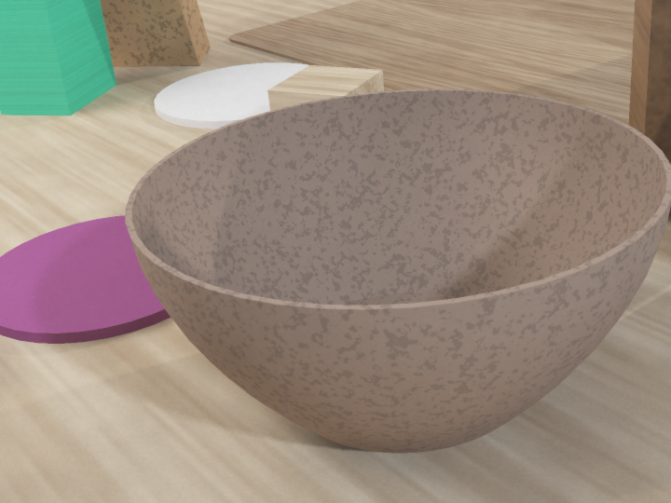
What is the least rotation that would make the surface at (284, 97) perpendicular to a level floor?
0 degrees.
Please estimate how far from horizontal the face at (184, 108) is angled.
0 degrees.
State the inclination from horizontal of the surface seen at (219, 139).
84 degrees.
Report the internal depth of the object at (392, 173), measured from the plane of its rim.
6 centimetres.
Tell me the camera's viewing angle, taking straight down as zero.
63 degrees.
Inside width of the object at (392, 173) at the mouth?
14 centimetres.
